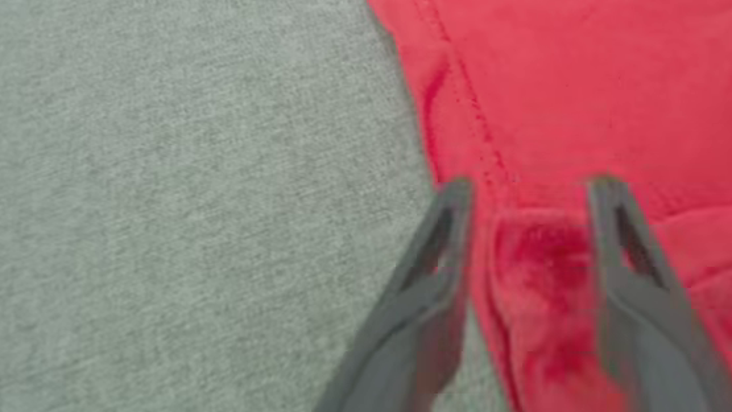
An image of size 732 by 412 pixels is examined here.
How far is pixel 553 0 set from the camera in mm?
180

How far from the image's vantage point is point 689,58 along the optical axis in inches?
6.44

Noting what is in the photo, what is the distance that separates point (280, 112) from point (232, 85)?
20mm

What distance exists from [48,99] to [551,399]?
0.162 metres

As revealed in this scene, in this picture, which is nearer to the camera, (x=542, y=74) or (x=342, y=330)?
(x=342, y=330)

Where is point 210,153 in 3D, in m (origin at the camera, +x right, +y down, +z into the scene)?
(-0.038, -0.013, 0.174)

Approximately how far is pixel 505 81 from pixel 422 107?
2.5 cm

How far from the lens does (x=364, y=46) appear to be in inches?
7.30

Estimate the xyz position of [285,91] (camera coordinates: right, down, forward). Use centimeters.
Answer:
(-2.1, -3.1, 18.1)

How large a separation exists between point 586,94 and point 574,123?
0.036 ft

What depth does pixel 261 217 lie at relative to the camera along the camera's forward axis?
0.158m

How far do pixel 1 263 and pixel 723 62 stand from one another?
18.6 centimetres

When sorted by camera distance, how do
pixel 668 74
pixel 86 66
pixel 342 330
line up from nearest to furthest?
1. pixel 342 330
2. pixel 668 74
3. pixel 86 66

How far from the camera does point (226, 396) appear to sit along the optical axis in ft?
0.444

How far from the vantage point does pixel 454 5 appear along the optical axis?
18.4cm

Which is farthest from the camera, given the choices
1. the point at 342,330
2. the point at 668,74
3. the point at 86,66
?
the point at 86,66

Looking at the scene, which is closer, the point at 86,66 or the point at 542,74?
the point at 542,74

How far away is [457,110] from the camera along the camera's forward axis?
0.164m

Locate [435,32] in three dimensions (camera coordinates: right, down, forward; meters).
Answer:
(0.019, -0.048, 0.177)

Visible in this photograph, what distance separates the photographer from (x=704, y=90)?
156mm

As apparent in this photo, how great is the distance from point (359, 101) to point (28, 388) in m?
0.095

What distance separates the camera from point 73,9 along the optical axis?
0.232 m
